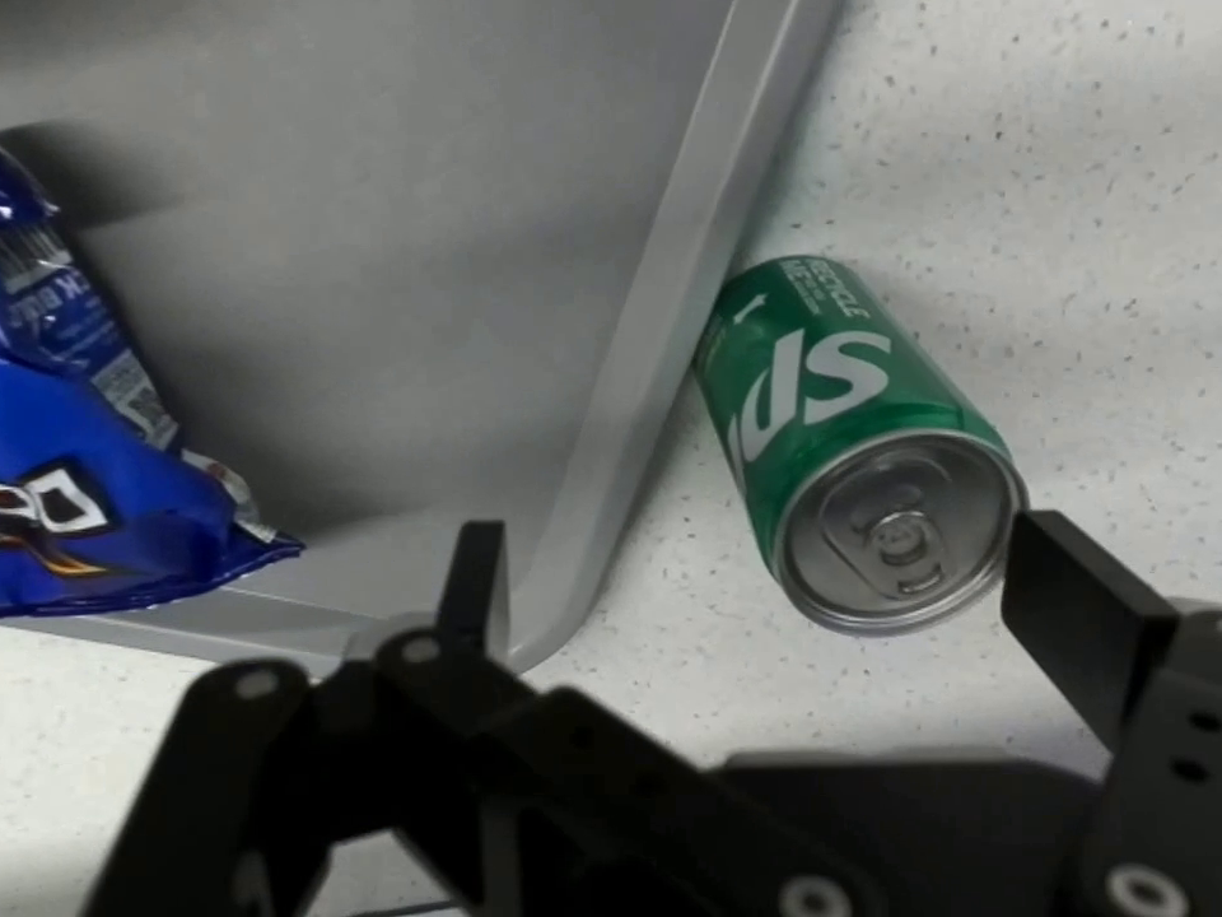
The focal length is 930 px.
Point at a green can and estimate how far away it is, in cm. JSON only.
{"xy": [882, 488], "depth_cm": 18.9}
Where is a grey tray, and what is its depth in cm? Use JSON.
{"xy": [406, 195], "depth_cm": 25.3}
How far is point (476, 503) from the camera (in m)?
0.306
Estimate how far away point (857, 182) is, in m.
0.260
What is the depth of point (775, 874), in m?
0.070
